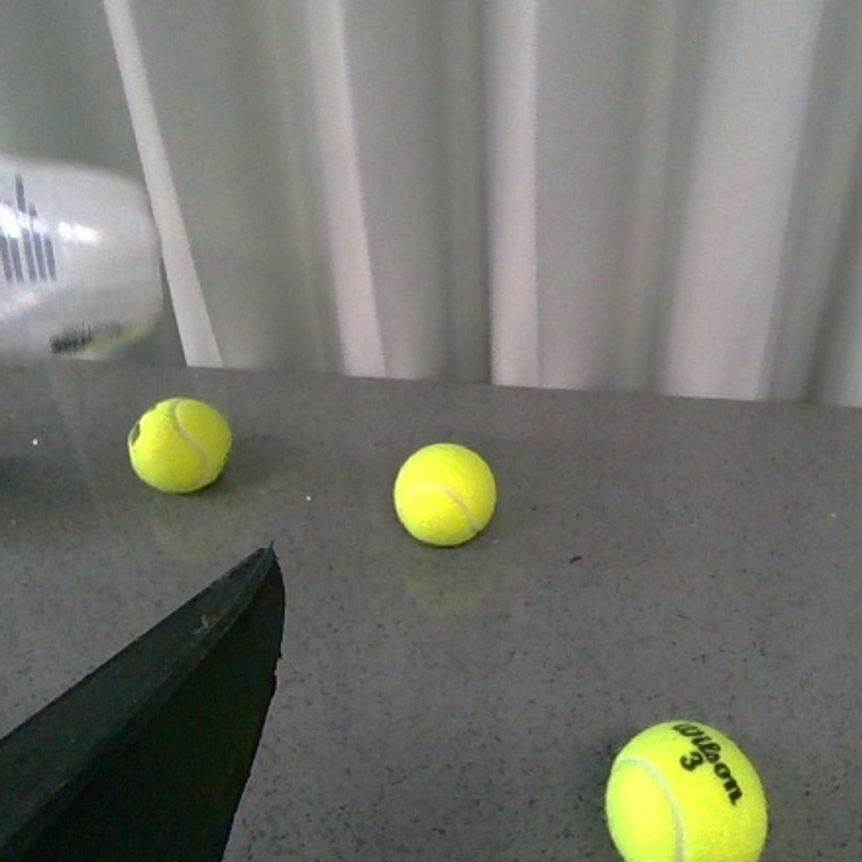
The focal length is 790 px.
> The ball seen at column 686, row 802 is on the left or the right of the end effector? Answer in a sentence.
Compared with the jaws, the ball seen at column 686, row 802 is off to the right.
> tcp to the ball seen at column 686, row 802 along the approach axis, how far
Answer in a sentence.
Ignoring sideways offset, the ball seen at column 686, row 802 is ahead of the fingertips along the approach axis by 11.2 centimetres.
